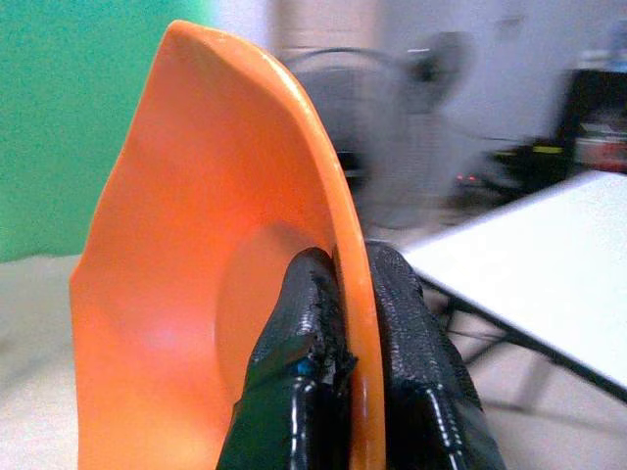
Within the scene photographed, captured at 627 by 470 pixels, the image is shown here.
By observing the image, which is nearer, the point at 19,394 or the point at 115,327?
the point at 115,327

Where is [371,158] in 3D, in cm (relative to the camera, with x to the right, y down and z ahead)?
(12.0, -15.2, 82.4)

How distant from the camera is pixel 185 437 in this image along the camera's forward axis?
0.16 m

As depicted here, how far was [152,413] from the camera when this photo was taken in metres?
0.17

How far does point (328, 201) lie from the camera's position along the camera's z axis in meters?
0.07

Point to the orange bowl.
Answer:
(197, 275)

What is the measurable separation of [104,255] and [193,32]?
115 millimetres

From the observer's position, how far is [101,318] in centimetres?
18.0

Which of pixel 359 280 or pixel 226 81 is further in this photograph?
pixel 226 81

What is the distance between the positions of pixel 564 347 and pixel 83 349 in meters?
0.39

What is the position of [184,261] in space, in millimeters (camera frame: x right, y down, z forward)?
(-54, 13, 169)

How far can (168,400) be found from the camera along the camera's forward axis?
0.556ft

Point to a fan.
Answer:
(392, 117)

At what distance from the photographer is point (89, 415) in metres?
0.17

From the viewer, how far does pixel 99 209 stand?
17.0 centimetres

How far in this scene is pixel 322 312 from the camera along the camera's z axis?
65 mm

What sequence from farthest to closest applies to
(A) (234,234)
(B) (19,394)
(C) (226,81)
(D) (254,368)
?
1. (B) (19,394)
2. (A) (234,234)
3. (C) (226,81)
4. (D) (254,368)

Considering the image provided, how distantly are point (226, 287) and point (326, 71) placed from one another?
705 millimetres

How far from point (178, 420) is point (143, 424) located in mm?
16
